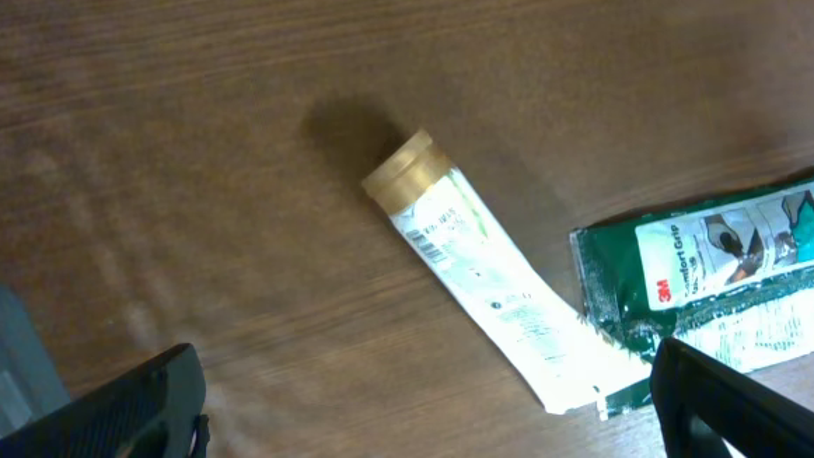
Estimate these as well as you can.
Question: What's the along-axis gap between the gripper tips and the barcode?
Answer: Approximately 14.7 cm.

Question: Which lies nearer to the arm's fingertips, the small crinkly green packet or the gold cap?
Answer: Should be the gold cap.

